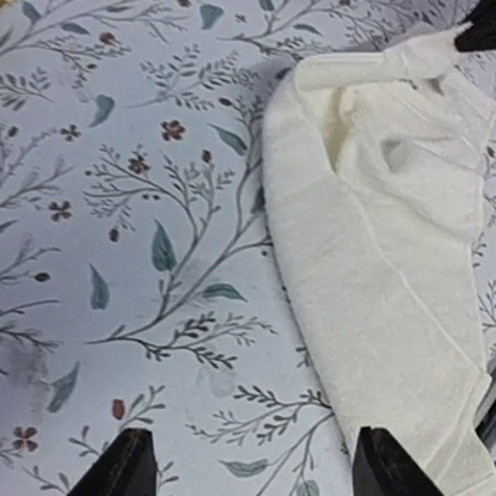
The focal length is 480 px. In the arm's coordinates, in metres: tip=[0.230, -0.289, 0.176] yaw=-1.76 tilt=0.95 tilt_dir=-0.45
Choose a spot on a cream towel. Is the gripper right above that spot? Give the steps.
Cream towel: at (375, 136)
Spot straight below the gripper: (151, 433)
Gap right in the image: about 0.159 m
Gap up in the image: about 0.220 m
Image right, in the arm's axes = (cos(yaw), sin(yaw)) = (cos(-1.76), sin(-1.76)) = (-0.188, -0.982)
Image up, in the arm's axes = (-sin(yaw), cos(yaw)) = (0.982, -0.188)
Move = gap right * image right + gap up * image up = 0.159 * (-0.188, -0.982) + 0.220 * (0.982, -0.188) = (0.186, -0.197) m
Target = tip + move = (0.230, -0.289) + (0.186, -0.197) = (0.416, -0.486) m
Distance to move = sqrt(0.186^2 + (-0.197)^2) = 0.271 m
Lined up (within 0.02 m)? 0.271 >= 0.02, so no
